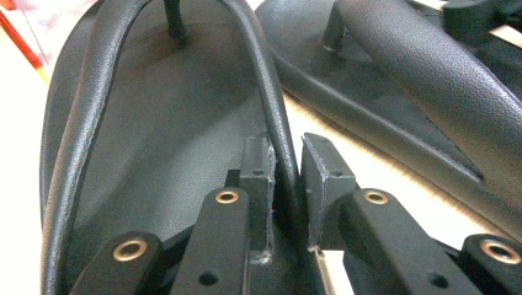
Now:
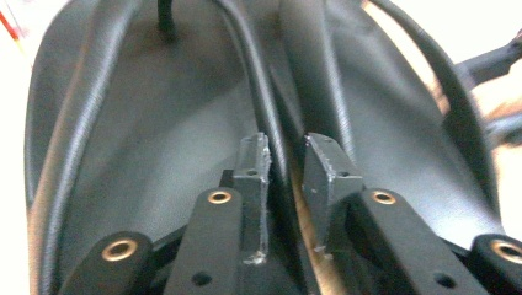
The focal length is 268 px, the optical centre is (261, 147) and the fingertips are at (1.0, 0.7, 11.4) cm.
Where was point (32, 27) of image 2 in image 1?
[54, 50]
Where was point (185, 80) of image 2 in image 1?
[197, 86]
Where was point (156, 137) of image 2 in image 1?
[171, 146]
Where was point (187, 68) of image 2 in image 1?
[199, 72]
